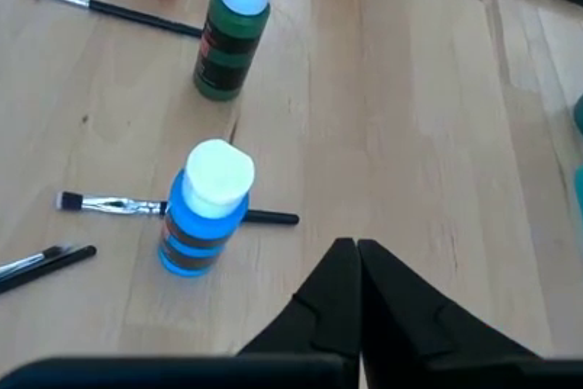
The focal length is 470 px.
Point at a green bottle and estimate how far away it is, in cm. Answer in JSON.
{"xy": [229, 29], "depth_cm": 26.1}
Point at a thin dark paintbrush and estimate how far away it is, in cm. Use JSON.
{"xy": [115, 205], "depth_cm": 26.1}
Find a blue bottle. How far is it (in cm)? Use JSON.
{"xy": [202, 212], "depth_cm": 18.9}
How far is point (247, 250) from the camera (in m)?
0.279
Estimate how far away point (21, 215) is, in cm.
24.3
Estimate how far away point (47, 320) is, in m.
0.227
